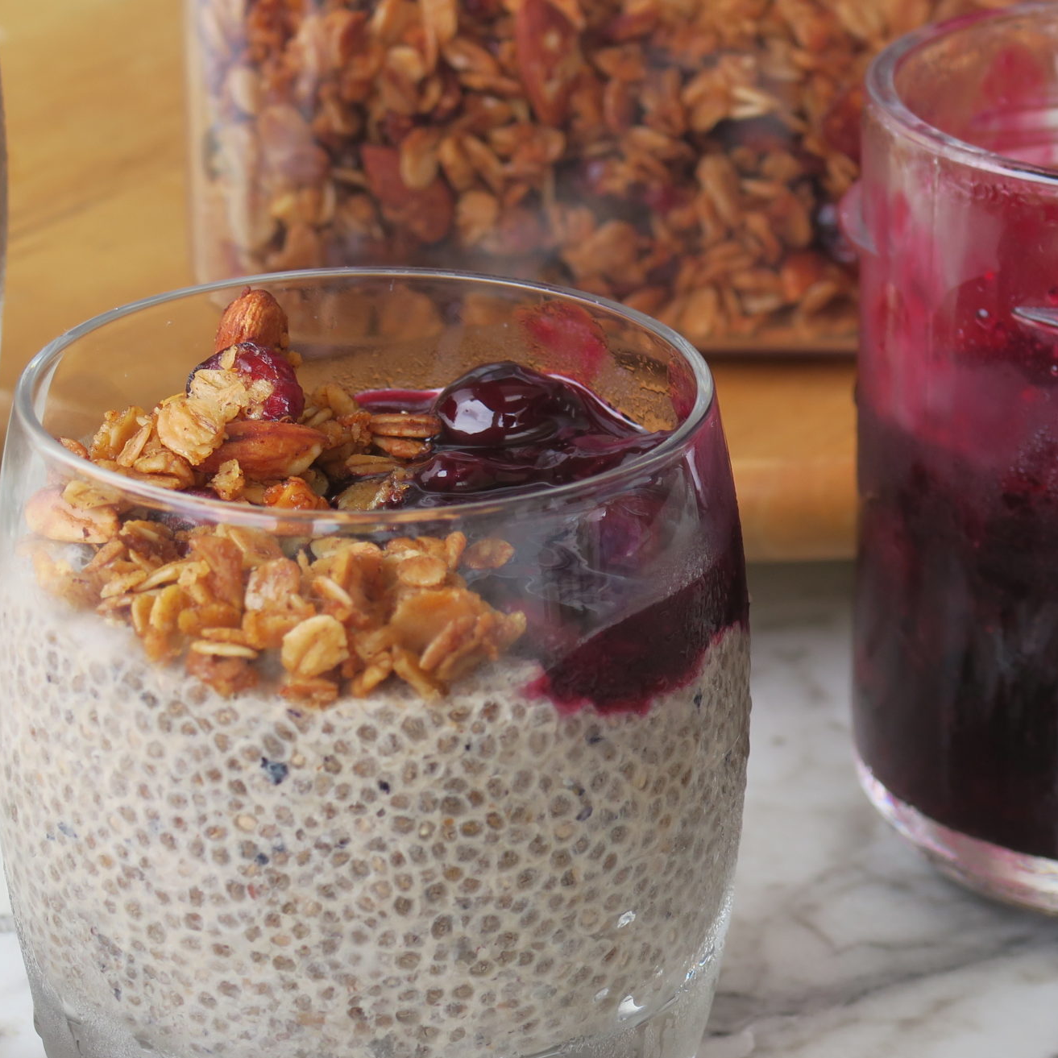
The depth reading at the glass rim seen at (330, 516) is 0.34 metres.
